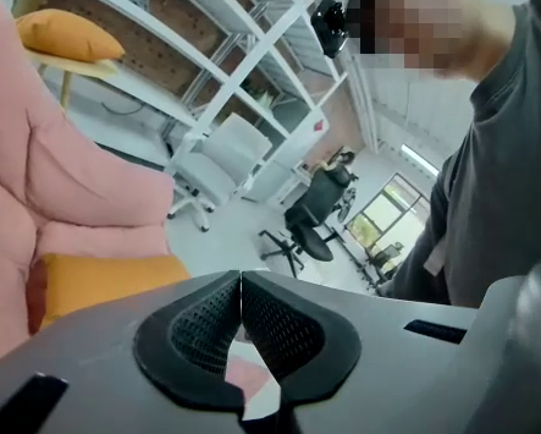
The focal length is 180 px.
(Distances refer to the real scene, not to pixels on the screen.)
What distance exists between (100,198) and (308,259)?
283.2 centimetres

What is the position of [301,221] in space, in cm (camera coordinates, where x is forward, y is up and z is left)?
(174.0, -4.7, -28.1)

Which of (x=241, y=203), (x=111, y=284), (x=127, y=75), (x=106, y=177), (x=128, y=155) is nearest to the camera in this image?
(x=111, y=284)

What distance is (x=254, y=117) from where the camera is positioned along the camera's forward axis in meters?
2.178

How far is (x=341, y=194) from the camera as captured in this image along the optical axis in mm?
1989

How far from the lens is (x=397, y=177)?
16.083 ft

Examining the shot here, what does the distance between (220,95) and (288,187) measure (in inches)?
83.83

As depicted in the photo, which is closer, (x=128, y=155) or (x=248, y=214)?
(x=128, y=155)

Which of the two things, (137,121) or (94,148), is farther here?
(137,121)

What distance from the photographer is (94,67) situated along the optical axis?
30.6 cm

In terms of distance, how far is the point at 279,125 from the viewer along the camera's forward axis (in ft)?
5.809

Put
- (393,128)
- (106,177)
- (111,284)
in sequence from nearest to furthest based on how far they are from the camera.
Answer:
(111,284) → (106,177) → (393,128)

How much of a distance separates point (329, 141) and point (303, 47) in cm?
245.8

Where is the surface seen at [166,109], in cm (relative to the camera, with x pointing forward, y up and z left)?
(100.9, 74.1, 71.3)

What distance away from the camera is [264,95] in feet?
5.018

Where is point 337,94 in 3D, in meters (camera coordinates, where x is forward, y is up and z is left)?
(2.816, 2.092, -1.283)

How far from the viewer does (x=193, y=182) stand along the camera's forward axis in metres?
1.125

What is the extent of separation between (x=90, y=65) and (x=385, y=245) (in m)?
6.233

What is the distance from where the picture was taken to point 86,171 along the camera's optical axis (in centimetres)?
27.0

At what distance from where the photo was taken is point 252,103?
138.0 centimetres

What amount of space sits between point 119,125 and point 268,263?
1.867 m

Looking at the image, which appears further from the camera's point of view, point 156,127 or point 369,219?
point 369,219

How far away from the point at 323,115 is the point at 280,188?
50.90 inches
